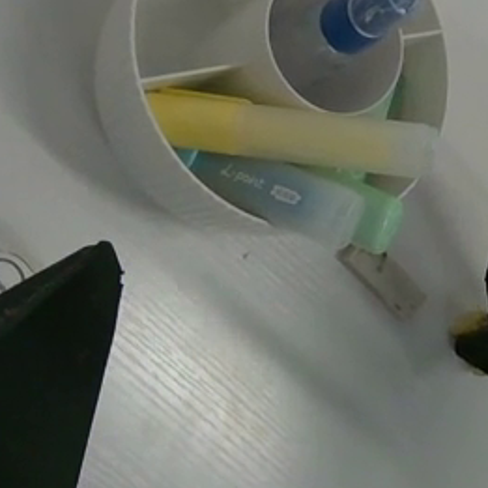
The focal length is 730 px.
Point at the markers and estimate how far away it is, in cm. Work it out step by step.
Pixel: (288, 137)
Endpoints: (152, 114), (430, 155)
Size in the image = √((430 - 152)² + (155 - 114)²) = 281 px
Physical size ≈ 10.5 cm
Depth = focal length · physical size / size in the image = 730 · 10.5 / 281 = 27.3 cm
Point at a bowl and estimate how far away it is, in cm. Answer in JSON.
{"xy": [131, 42], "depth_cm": 26.0}
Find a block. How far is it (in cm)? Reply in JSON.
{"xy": [384, 279], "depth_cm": 40.5}
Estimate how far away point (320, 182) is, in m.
0.272
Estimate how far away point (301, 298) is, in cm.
39.0
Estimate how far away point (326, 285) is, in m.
0.397
